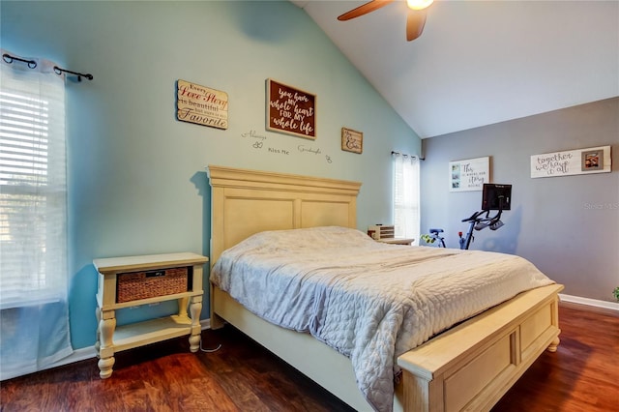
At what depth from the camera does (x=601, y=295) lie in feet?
10.5

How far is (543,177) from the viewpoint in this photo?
358cm

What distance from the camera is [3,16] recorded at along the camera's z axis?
183 centimetres

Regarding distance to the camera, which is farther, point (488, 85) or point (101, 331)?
point (488, 85)

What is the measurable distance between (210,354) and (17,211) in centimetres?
149

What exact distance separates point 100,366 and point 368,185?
331cm

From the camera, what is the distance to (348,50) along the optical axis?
3732 millimetres

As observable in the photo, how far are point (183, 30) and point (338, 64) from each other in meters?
1.88

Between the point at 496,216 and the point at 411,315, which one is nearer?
the point at 411,315

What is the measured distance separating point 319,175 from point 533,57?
250 cm

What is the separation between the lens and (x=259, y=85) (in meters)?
2.99

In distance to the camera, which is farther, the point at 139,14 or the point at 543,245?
the point at 543,245

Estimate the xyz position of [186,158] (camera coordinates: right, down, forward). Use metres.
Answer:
(-1.04, -0.40, 2.51)

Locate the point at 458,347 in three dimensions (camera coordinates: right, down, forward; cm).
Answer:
(58, 55, 117)

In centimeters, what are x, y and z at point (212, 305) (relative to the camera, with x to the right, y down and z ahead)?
(-82, 84, 253)

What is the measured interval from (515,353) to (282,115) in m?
2.70

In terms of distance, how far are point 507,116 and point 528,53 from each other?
0.95 m

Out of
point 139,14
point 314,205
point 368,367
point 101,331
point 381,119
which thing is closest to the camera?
point 368,367

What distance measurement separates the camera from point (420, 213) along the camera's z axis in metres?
4.82

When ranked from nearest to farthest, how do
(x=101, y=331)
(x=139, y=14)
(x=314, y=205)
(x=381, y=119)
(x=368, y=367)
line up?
(x=368, y=367) → (x=101, y=331) → (x=139, y=14) → (x=314, y=205) → (x=381, y=119)

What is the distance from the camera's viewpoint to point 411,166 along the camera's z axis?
4633 millimetres

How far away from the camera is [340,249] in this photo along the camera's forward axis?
261 centimetres

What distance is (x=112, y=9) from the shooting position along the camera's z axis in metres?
2.20
